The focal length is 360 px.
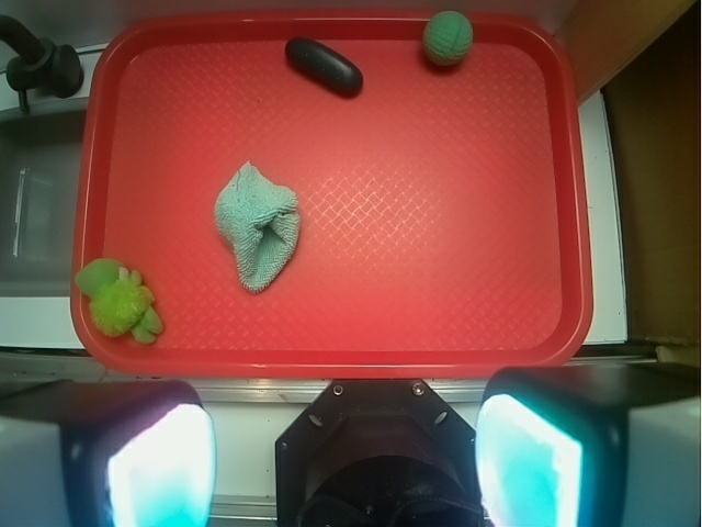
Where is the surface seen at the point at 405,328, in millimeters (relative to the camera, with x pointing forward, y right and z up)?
(284, 56, -47)

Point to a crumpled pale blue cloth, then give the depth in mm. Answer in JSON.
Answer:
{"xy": [260, 225], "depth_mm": 252}

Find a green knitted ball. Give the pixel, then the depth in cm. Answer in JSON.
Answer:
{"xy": [448, 38], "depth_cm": 27.1}

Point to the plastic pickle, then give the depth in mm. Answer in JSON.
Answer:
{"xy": [324, 67], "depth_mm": 291}

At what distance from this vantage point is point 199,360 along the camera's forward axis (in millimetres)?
278

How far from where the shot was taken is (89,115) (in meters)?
0.298

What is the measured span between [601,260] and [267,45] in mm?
341

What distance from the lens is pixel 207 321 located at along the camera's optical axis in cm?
28.9

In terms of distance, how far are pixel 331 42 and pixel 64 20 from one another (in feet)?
0.798

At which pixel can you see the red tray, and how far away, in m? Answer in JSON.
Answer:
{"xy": [570, 197], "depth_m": 0.280}

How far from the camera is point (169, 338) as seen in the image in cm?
28.8

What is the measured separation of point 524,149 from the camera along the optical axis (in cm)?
29.6

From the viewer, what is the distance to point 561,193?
0.944 ft

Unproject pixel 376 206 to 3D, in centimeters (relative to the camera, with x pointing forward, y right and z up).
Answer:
(29.4, 3.5, 5.0)

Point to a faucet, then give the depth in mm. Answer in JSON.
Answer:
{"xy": [38, 60], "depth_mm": 282}

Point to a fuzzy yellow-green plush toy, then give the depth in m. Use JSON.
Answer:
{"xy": [120, 301], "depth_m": 0.265}

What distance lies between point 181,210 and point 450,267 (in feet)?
0.739

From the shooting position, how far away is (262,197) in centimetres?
25.4

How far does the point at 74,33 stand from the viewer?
1.004ft

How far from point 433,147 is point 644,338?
232 millimetres
